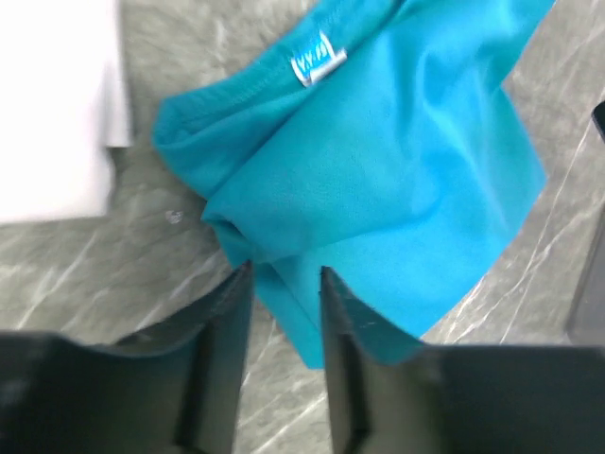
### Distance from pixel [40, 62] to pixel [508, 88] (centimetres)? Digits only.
31.7

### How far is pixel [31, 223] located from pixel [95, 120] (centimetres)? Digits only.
5.3

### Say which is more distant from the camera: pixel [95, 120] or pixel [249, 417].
pixel [249, 417]

